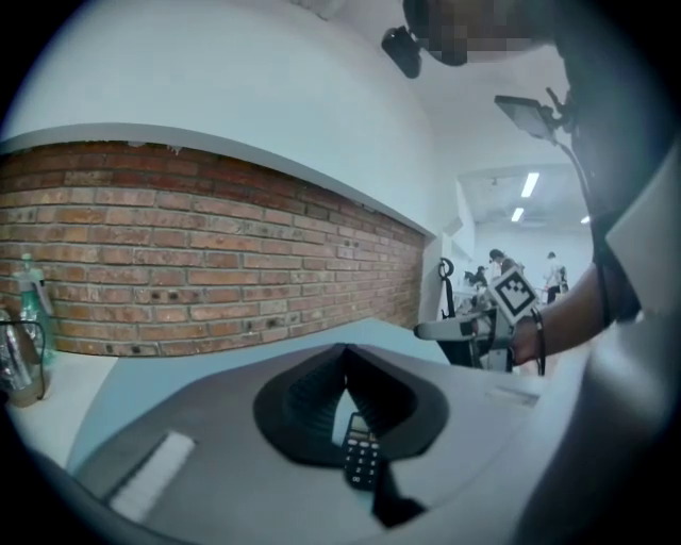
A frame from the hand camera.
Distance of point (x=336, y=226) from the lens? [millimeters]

approximately 759 mm

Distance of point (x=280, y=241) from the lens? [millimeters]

approximately 582 mm

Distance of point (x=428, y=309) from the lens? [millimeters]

approximately 1500 mm

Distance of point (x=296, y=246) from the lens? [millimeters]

approximately 628 mm

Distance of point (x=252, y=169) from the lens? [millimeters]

approximately 479 mm

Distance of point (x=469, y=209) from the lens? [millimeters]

approximately 3954 mm

